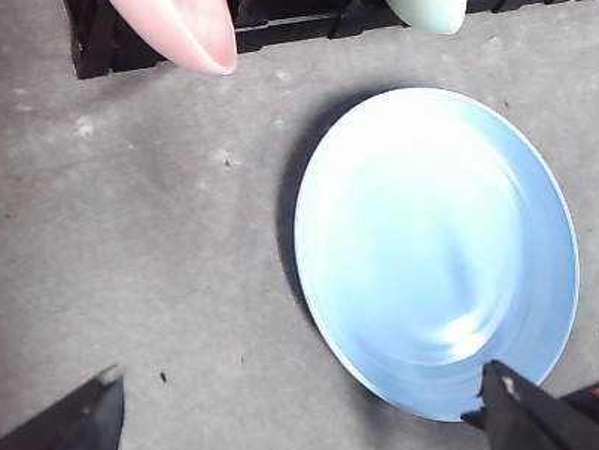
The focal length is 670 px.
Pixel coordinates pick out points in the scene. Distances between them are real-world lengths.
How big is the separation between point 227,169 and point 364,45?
131 millimetres

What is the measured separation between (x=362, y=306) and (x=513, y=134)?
15.3 centimetres

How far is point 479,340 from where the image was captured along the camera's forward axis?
42.9 centimetres

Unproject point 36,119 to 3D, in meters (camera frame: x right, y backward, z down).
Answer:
(-0.135, -0.349, -0.054)

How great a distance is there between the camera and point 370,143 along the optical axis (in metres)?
0.423

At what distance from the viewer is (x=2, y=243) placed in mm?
330

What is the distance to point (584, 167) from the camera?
495 mm

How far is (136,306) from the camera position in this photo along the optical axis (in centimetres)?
34.9

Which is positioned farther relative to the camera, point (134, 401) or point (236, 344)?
point (236, 344)

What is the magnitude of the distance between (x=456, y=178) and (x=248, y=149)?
0.473ft

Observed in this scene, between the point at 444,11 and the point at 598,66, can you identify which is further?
the point at 598,66

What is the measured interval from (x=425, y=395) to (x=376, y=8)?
9.31 inches

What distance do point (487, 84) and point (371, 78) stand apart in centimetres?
9.4

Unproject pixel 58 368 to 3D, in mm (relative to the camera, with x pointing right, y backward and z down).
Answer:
(-116, -329, 69)

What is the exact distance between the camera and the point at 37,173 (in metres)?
0.344

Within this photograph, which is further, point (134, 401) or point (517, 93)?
point (517, 93)

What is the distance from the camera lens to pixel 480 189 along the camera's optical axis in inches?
17.80

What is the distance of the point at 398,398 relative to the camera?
1.282ft

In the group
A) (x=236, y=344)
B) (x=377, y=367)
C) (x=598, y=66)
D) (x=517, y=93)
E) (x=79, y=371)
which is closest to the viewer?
(x=79, y=371)

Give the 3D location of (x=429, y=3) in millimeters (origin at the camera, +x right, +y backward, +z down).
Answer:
(64, -333, -109)

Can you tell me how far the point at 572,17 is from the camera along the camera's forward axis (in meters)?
0.522

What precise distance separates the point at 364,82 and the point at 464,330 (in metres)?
0.170

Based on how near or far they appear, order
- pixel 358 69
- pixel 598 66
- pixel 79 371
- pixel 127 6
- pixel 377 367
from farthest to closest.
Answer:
pixel 598 66
pixel 358 69
pixel 377 367
pixel 79 371
pixel 127 6
